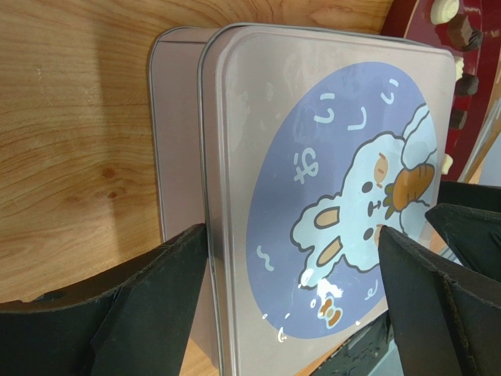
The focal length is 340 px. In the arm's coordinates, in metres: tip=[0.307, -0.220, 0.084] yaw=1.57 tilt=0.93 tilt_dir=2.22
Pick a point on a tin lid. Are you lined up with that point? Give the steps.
Tin lid: at (327, 101)
Going straight down, the gripper lands at: (278, 227)
Gap right in the image ≈ 0.031 m
Gap up in the image ≈ 0.054 m
Image right, in the arm's axes = (cos(yaw), sin(yaw)) = (cos(1.57), sin(1.57)) = (0.001, 1.000)
Image up, in the arm's axes = (-sin(yaw), cos(yaw)) = (-1.000, 0.001)
Move = gap right × image right + gap up × image up = 0.031 × (0.001, 1.000) + 0.054 × (-1.000, 0.001) = (-0.054, 0.031) m
New position = tip + move = (0.307, -0.220) + (-0.054, 0.031) = (0.253, -0.189) m
Distance to move = √((-0.054)² + 0.031²) = 0.062 m
Lined up (within 0.02 m)? 0.062 ≥ 0.02, so no
